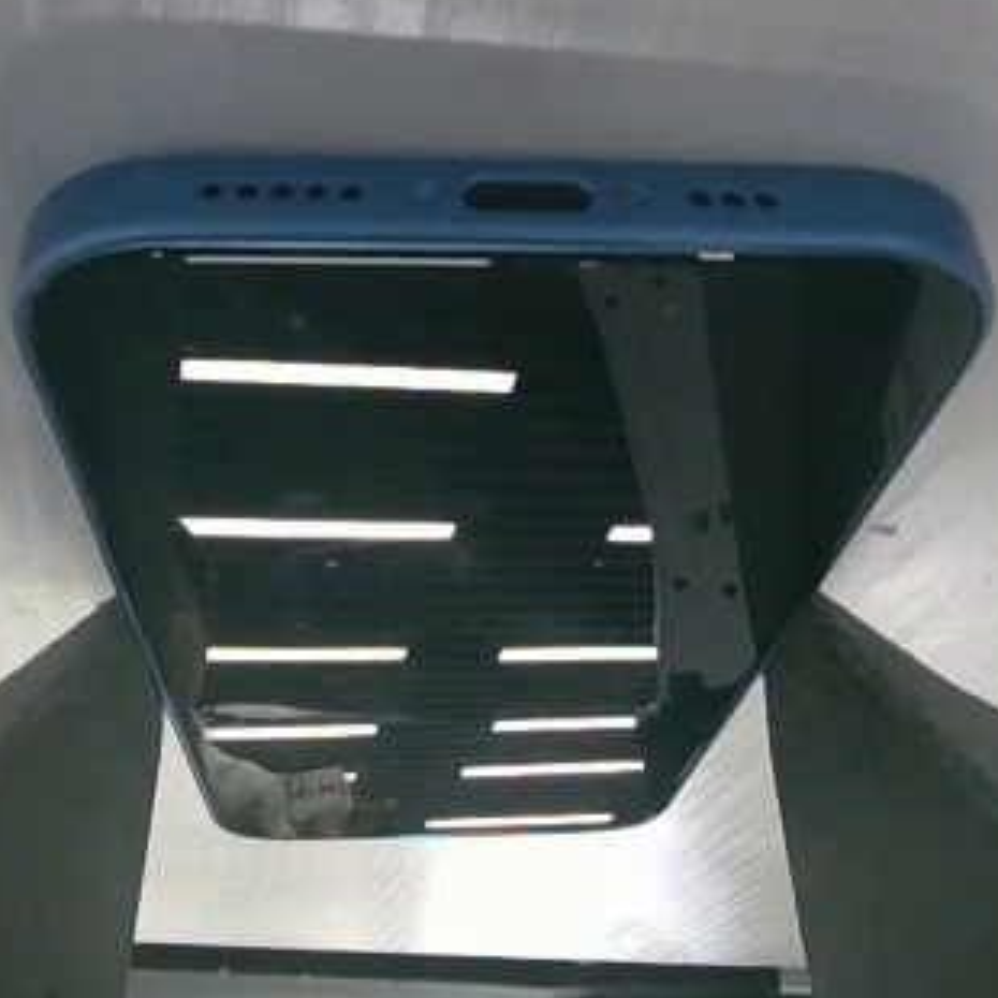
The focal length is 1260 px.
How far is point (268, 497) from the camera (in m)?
0.106
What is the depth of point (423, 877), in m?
0.271
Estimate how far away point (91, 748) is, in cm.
11.1
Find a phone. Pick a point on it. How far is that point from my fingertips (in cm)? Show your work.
Where the fingertips would meet: pixel (468, 603), depth ≈ 14.9 cm
Phone: pixel (510, 358), depth ≈ 9.0 cm
Ahead = object depth − fingertip depth = 9.0 − 14.9 = -5.9 cm
Right of the fingertips ≈ 0.4 cm
Down from the fingertips ≈ -2.4 cm
Straight-line distance = √(ahead² + right² + down²) = √((-5.9)² + 0.4² + (-2.4)²) = 6.4 cm
